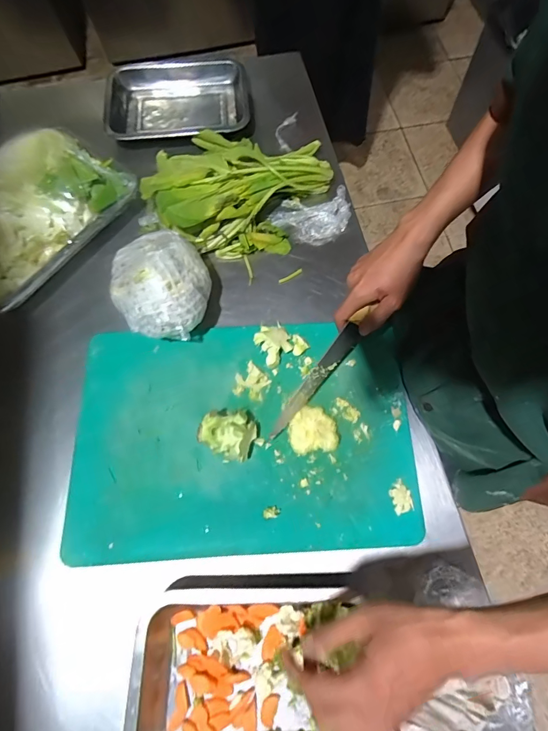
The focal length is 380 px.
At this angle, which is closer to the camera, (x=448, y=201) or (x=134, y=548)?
(x=448, y=201)

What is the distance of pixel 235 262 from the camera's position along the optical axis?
608 millimetres

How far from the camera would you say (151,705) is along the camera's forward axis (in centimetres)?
47.3

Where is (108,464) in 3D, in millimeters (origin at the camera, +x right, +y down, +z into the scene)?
(-207, 119, 524)

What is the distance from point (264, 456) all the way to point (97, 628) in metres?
0.287

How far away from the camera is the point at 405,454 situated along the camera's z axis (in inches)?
20.28

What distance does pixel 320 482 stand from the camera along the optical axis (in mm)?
511

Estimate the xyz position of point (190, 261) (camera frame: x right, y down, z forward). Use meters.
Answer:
(-0.113, -0.151, 0.528)

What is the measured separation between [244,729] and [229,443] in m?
0.298

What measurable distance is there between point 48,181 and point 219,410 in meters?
0.430

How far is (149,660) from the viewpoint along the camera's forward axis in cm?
48.3

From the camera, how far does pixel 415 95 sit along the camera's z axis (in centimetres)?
164.4

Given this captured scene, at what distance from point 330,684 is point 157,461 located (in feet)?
1.002

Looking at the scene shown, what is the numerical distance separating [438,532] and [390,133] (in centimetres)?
173.6

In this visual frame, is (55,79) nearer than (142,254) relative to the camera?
No

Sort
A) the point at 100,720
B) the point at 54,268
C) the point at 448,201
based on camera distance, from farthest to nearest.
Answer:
the point at 54,268, the point at 100,720, the point at 448,201

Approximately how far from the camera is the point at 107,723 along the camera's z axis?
1.608ft

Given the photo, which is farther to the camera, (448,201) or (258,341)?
(258,341)

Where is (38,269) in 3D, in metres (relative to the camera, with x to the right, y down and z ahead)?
(-0.348, -0.152, 0.584)

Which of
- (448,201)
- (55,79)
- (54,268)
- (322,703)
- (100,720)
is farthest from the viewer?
(55,79)

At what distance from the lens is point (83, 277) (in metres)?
0.615

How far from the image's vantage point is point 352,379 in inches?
21.24

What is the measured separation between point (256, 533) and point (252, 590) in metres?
0.062
